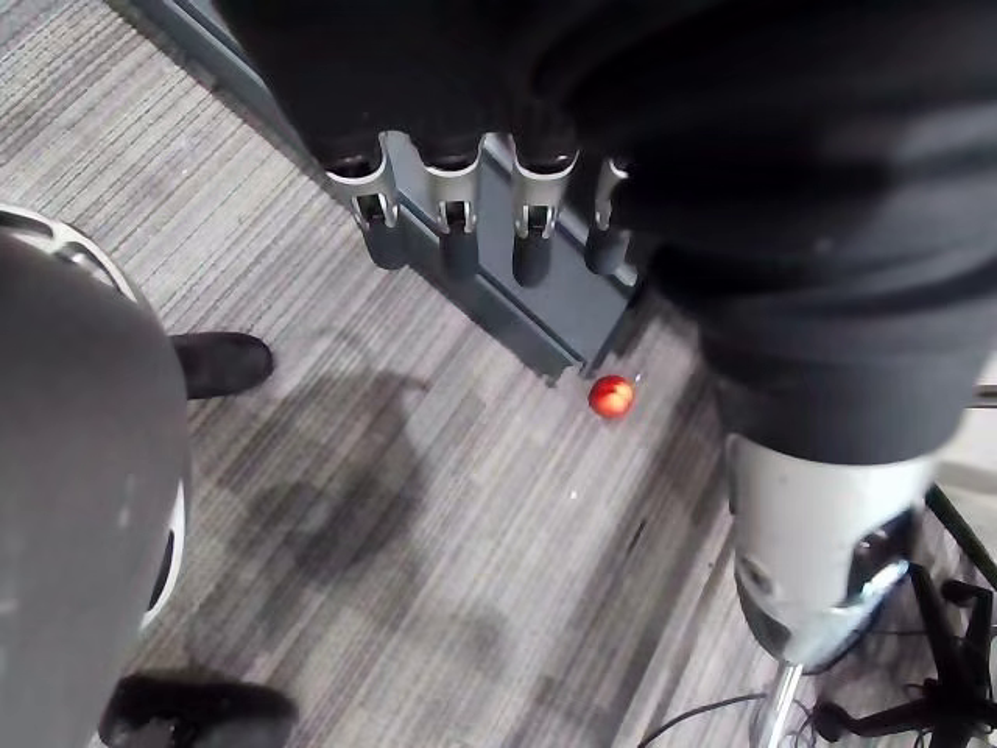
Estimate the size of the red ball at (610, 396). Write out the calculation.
Physical size ~ 6.4 cm
Opposite edges: (589, 396), (634, 396)
Size in pixels = 634 - 589 = 45 px
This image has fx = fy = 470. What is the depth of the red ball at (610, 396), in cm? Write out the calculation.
Distance from the camera = focal length * physical size / size in pixels = 470 * 6.4 / 45 = 66.8 cm
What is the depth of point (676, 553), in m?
0.753
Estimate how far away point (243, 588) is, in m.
0.527
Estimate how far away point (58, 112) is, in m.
0.468
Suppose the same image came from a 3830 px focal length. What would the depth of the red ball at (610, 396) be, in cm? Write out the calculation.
Distance from the camera = focal length * physical size / size in pixels = 3830 * 6.4 / 45 = 544.7 cm
